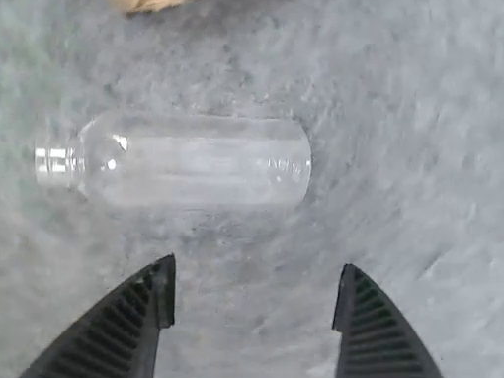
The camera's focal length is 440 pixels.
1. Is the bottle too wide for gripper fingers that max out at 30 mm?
yes
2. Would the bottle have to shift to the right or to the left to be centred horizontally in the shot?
right
